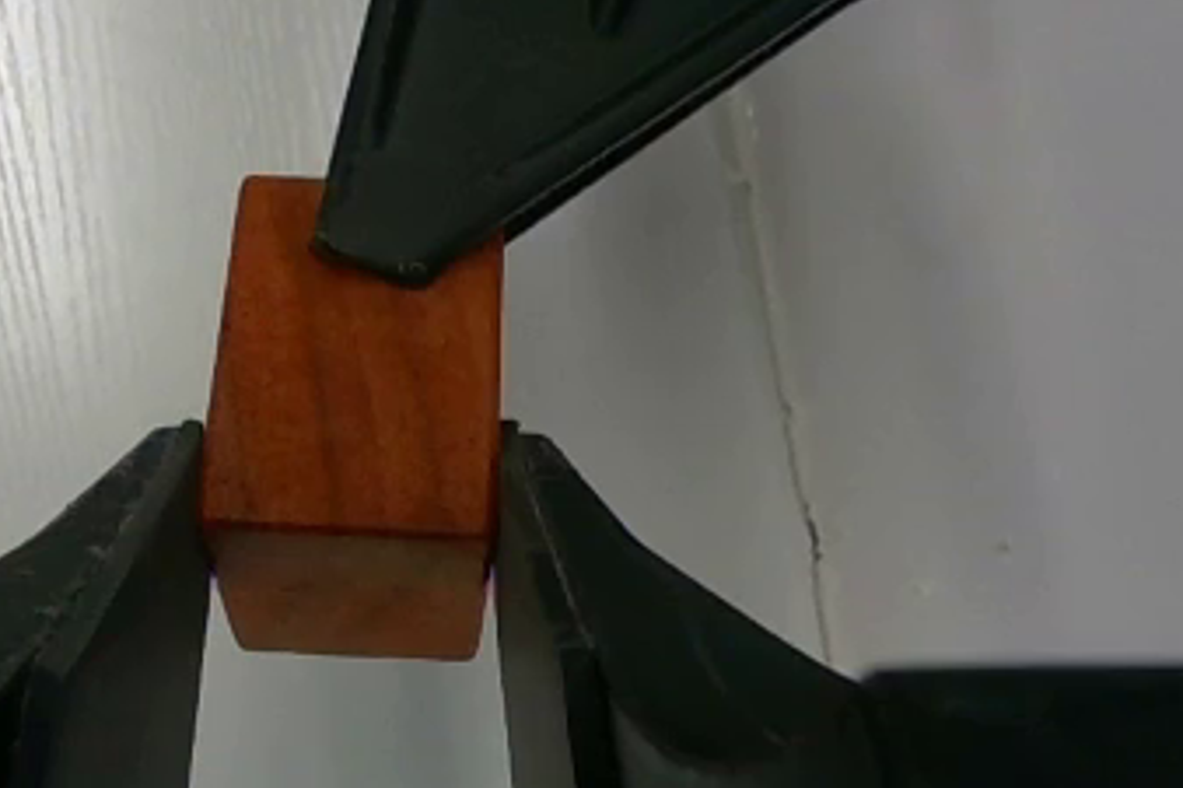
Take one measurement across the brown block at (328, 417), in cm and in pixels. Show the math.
Real size ≈ 2.9 cm
Edge pixels: (210, 411), (496, 426)
Apparent size = √((496 - 210)² + (426 - 411)²) = 286 px
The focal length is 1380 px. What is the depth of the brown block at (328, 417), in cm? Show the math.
Distance = focal length × real size / apparent size = 1380 × 2.9 / 286 = 14.0 cm
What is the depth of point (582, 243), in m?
0.383
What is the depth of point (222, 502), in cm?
13.6
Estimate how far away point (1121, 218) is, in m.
0.412
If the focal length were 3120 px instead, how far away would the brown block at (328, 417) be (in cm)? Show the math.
Distance = focal length × real size / apparent size = 3120 × 2.9 / 286 = 31.6 cm
